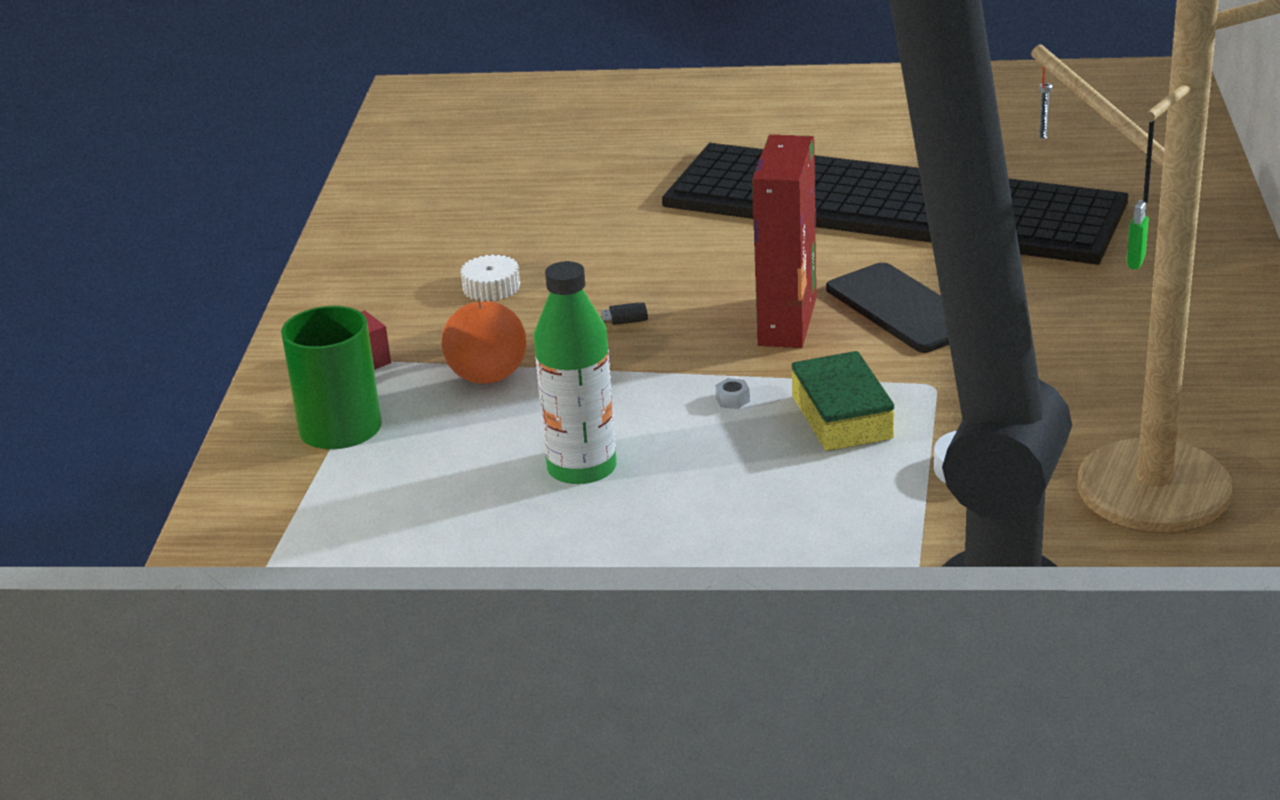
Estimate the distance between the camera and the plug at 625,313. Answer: 184cm
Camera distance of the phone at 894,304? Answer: 183cm
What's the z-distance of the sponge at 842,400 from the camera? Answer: 165cm
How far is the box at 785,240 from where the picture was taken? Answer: 173cm
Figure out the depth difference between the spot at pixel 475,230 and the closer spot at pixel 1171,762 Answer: 90cm
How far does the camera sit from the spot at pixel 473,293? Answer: 190cm
